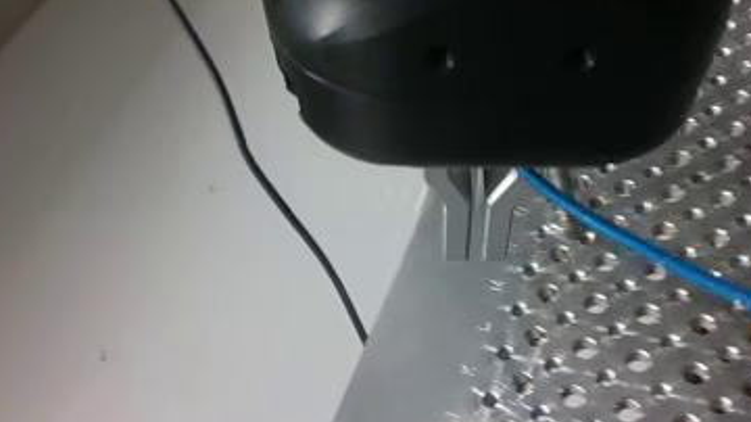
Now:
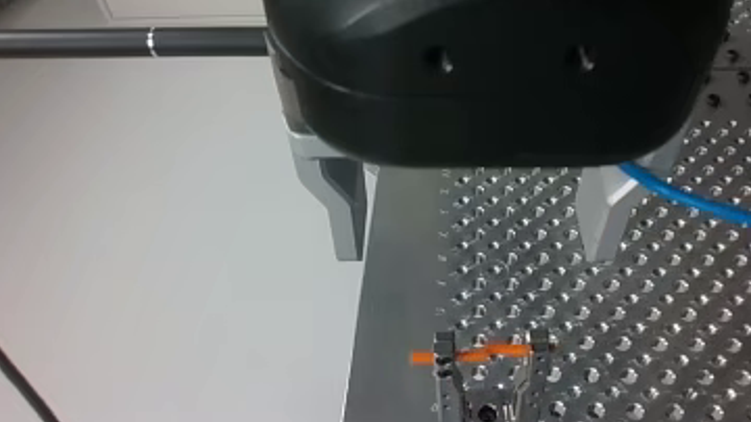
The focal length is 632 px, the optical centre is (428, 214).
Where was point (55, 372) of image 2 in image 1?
[305, 183]
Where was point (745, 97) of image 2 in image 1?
out of view
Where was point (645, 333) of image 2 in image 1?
out of view
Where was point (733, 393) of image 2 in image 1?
out of view
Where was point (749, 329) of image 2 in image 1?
out of view
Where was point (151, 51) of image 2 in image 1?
out of view
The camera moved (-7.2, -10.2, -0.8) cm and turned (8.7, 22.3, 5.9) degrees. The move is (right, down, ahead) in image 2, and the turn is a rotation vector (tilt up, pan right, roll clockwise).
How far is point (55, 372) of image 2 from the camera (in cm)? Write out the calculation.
Same point in image 1: (305, 183)
Lens distortion: small
With the camera's turn undone = (305, 183) rotated by (-8.7, -22.3, -5.9) degrees = (13, 313)
Shift in y = 313 - 372 = -59 px
Pixels from centre = 313 - 214 = 99 px
Depth = (focal length · move down - pixels from centre · move ahead) / shift = (632 · (-10.2) - 99 · (-0.8)) / (-59) = (-6446.4 - (-79.2)) / (-59) = -6367.2 / (-59) = 107.9 cm
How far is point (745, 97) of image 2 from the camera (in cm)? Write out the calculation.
Same point in image 1: out of view, so can't triangulate
Depth ≈ 49.8 cm
